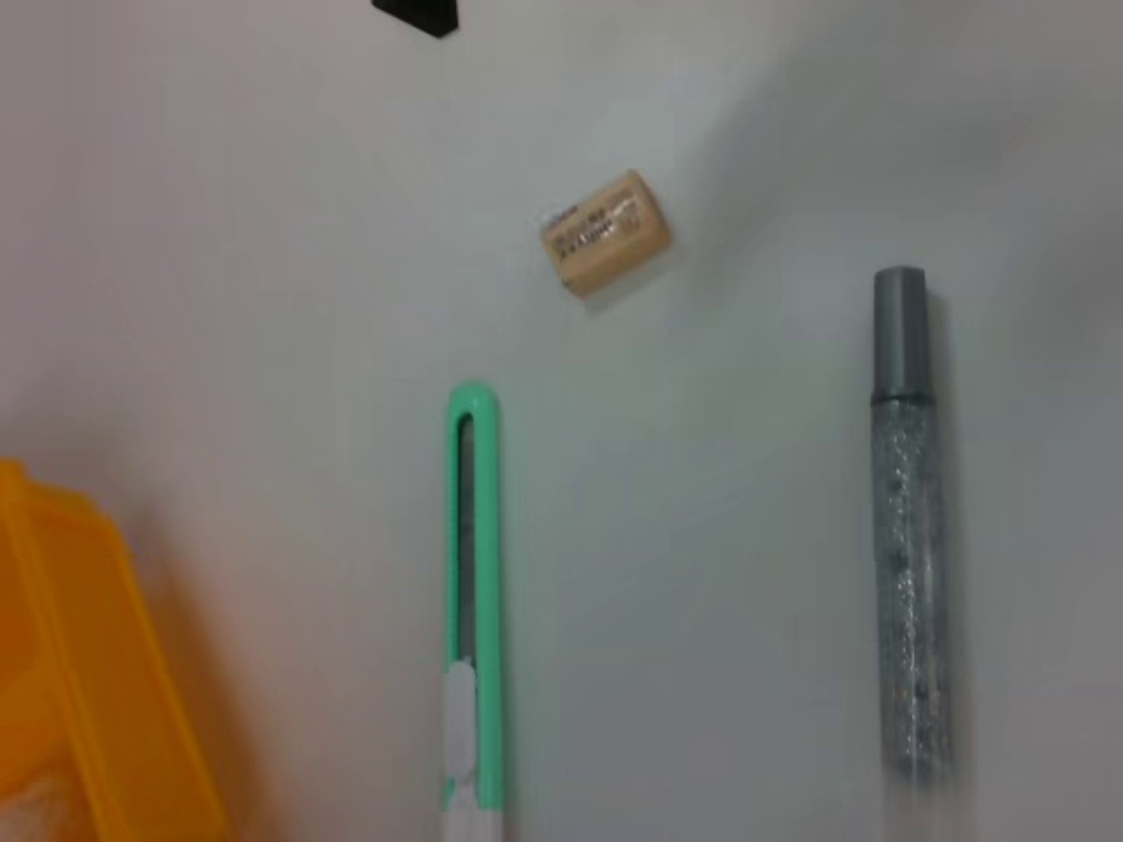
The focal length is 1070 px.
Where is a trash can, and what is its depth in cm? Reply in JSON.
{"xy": [69, 686], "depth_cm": 27.3}
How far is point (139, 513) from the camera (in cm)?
36.9
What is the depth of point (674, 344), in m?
0.287
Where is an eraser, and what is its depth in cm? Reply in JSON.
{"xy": [604, 230], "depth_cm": 29.3}
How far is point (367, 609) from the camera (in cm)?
31.1
